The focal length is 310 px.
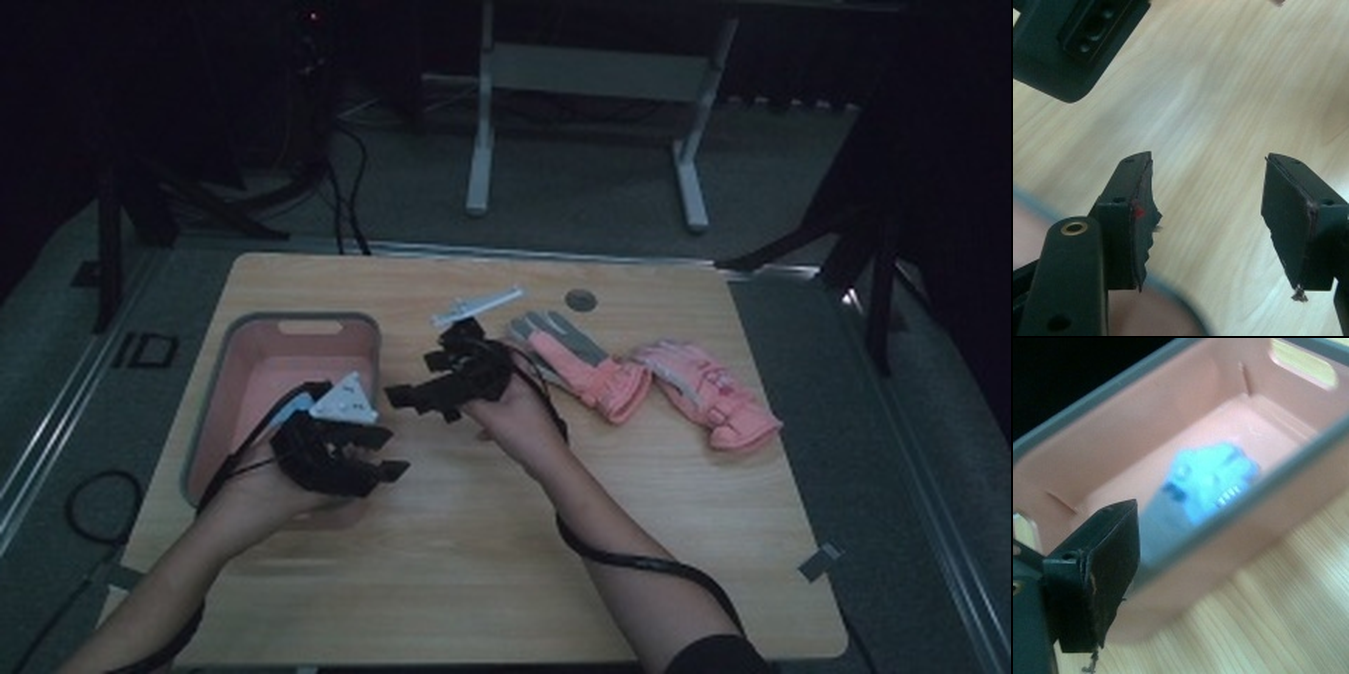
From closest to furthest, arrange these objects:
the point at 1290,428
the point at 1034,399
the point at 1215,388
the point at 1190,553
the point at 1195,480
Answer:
the point at 1190,553 < the point at 1195,480 < the point at 1290,428 < the point at 1215,388 < the point at 1034,399

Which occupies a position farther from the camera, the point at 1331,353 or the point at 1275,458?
the point at 1275,458

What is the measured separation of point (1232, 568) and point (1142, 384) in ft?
0.631

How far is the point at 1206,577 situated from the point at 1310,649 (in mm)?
80

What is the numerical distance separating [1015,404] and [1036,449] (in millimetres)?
298

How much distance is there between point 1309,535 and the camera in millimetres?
223

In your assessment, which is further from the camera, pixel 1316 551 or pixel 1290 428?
pixel 1290 428

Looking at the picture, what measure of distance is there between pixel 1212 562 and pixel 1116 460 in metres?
0.179

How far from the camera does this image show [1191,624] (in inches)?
8.80

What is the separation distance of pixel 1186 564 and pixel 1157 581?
0.061ft

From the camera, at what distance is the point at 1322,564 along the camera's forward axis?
0.680 ft

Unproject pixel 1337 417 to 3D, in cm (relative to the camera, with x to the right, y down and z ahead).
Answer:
(12.6, -7.2, 23.1)

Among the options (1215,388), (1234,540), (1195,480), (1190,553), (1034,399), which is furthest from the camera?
(1034,399)

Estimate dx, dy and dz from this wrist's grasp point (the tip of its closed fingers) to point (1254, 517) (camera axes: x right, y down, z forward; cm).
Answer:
(2.3, 0.1, 7.5)

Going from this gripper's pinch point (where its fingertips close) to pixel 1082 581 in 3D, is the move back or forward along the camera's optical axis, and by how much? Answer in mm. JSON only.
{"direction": "back", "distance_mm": 44}

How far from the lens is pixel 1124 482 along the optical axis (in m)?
0.335

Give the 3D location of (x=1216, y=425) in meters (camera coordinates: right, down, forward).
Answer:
(0.040, -0.087, 0.328)

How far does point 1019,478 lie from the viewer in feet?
0.952

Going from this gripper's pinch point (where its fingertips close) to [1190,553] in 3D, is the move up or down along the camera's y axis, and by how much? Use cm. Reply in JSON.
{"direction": "down", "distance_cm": 1.9}

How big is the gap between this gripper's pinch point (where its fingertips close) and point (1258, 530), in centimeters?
9.6

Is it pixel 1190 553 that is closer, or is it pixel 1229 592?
pixel 1190 553

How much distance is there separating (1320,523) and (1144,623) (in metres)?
0.148

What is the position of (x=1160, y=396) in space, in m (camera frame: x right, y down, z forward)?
(-0.019, -0.110, 0.308)

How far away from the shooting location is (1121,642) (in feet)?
0.708

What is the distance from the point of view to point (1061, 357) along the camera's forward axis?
504 millimetres

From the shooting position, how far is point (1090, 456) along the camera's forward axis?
0.316 m

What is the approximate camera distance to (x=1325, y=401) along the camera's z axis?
234 mm
